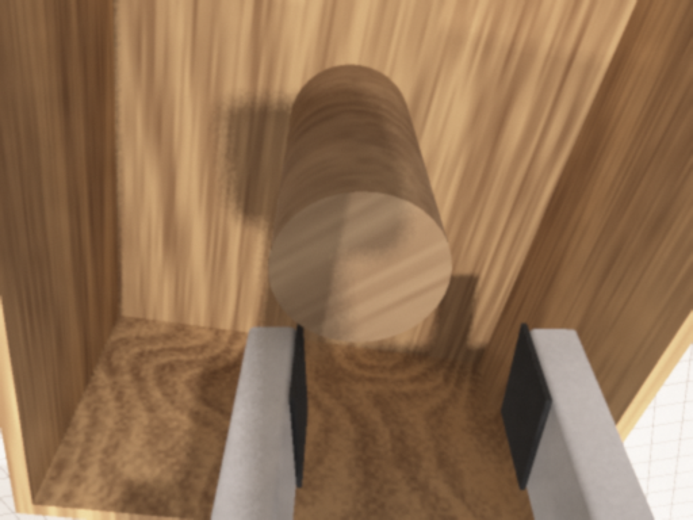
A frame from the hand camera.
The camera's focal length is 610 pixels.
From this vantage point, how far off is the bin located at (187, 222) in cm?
14.6cm.
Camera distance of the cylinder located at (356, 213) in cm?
8.1cm.
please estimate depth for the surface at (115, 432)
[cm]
13.2cm.
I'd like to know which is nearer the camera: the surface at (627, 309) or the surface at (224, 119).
The surface at (627, 309).
